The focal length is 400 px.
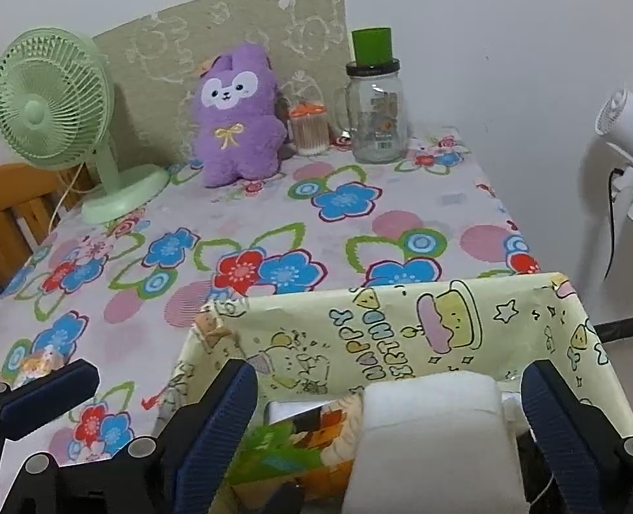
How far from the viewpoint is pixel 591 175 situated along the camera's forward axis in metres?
0.665

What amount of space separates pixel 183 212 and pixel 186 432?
1.625ft

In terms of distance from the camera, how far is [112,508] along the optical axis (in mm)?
58

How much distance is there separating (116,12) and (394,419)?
751 millimetres

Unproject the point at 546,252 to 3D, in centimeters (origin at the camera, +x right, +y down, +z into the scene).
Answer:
(50.6, -1.2, 78.7)

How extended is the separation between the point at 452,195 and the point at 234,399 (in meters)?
0.409

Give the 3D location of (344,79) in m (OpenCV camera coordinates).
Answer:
(0.038, -0.293, 0.619)

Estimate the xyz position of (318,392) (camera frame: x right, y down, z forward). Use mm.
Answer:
(-1, 82, 234)

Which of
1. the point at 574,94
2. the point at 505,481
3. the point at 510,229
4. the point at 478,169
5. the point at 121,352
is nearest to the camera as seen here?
the point at 505,481

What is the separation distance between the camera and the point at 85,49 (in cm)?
41.2

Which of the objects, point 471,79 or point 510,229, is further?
point 471,79

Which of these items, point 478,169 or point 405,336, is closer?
point 405,336

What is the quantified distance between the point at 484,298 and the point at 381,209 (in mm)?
272

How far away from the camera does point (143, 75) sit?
0.626 metres

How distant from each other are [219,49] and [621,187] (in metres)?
0.713

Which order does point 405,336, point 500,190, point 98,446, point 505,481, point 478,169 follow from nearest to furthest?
1. point 505,481
2. point 405,336
3. point 98,446
4. point 478,169
5. point 500,190

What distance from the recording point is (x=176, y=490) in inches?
2.65

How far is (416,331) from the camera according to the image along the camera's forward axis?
0.661 ft

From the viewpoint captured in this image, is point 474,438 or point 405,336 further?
point 405,336

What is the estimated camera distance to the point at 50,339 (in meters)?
0.376

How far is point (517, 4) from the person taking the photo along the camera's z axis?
1.647 feet

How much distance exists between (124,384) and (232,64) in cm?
49.0

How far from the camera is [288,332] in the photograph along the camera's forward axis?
0.209 metres
